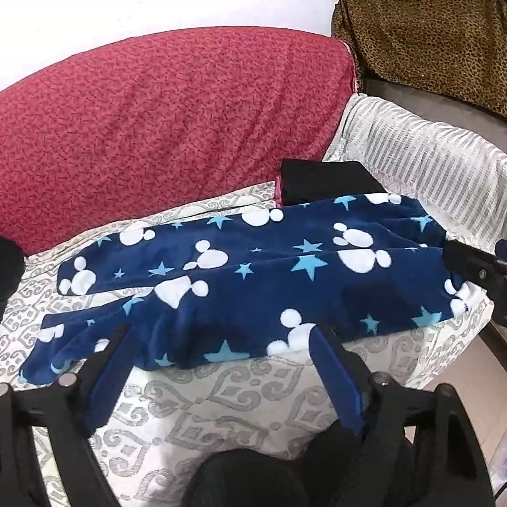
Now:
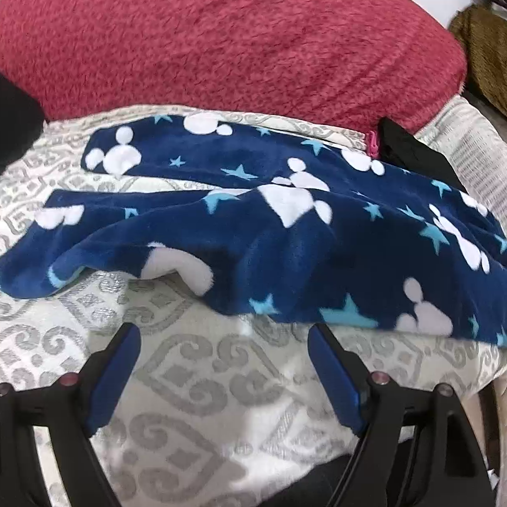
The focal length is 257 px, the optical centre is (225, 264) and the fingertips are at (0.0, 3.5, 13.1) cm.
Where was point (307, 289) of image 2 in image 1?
[192, 345]
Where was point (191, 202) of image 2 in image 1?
[118, 309]
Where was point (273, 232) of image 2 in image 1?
[165, 315]
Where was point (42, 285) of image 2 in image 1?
[50, 374]
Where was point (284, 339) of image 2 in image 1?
[189, 378]
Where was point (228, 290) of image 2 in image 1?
[146, 356]
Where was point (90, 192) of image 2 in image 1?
[66, 313]
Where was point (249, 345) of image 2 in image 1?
[162, 386]
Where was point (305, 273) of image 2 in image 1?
[189, 335]
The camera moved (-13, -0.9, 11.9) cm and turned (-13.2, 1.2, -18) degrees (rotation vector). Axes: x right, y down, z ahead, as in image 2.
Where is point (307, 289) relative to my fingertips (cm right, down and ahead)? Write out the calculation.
Match in image 1: (192, 345)
Lens distortion: small
Without the rotation = (192, 345) rotated by (13.2, -1.2, 18) degrees = (174, 270)
Disparity in x = 174 − 307 = -133 px
Pixels from centre = 174 − 225 = -51 px
Depth = (focal length × move right − pixels from centre × move ahead) / disparity = (257 × (-13) − (-51) × 11.9) / (-133) = (-3341 − (-606.9)) / (-133) = -2734.1 / (-133) = 20.6 cm
Right of the camera ≈ 6.8 cm
Down from the camera ≈ 2.1 cm
From the fingertips = (right, down, depth) − fingertips = (6.8, 2.1, 20.6) − (0.0, 3.5, 13.1) = (6.8, -1.4, 7.5) cm
Between the fingers? no
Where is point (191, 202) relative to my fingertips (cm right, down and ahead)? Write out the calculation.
Match in image 1: (118, 309)
Lens distortion: too large to triangulate
Depth by eye ≈ 22.3 cm
Right of the camera = (x − centre x) × depth / focal length = (191 − 225) × 22.3 / 257 = -3.0 cm
Down from the camera = (y − centre y) × depth / focal length = (202 − 264) × 22.3 / 257 = -5.4 cm
From the fingertips = (right, down, depth) − fingertips = (-3.0, -5.4, 22.3) − (0.0, 3.5, 13.1) = (-3.0, -8.9, 9.2) cm
Between the fingers? no
